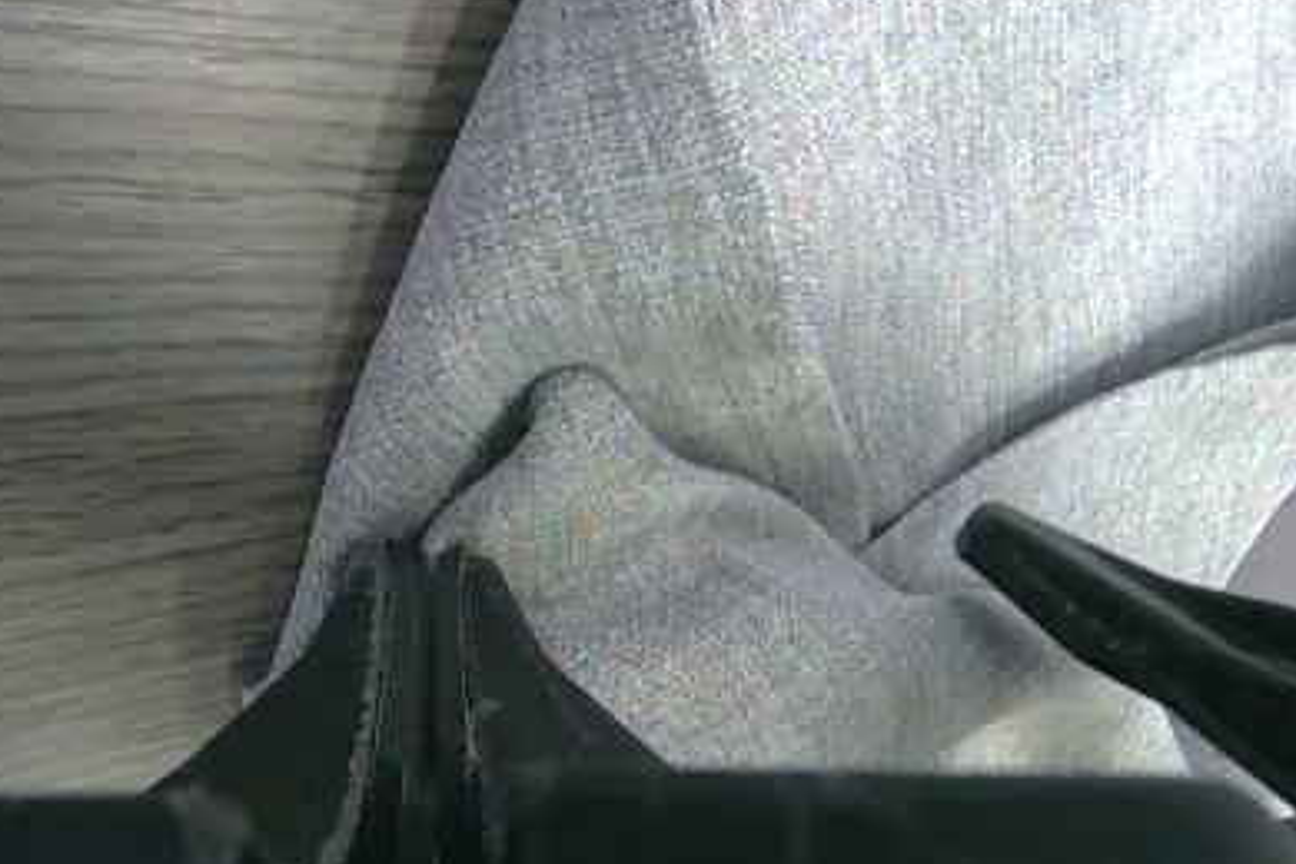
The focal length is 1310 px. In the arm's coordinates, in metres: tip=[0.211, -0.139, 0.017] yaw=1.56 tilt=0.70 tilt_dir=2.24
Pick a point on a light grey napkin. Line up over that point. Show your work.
Light grey napkin: at (991, 114)
Going straight down, the gripper lands at: (394, 543)
Error right in the picture ≈ 0.098 m
Error up in the picture ≈ 0.039 m
Picture right, in the arm's axes = (cos(yaw), sin(yaw)) = (cos(1.56), sin(1.56)) = (0.011, 1.000)
Picture up, in the arm's axes = (-sin(yaw), cos(yaw)) = (-1.000, 0.011)
Move = error right × picture right + error up × picture up = 0.098 × (0.011, 1.000) + 0.039 × (-1.000, 0.011) = (-0.038, 0.098) m
New position = tip + move = (0.211, -0.139) + (-0.038, 0.098) = (0.173, -0.041) m
Length of the move = √((-0.038)² + 0.098²) = 0.105 m
Lined up to begin with (within 0.02 m)? 0.105 ≥ 0.02, so no
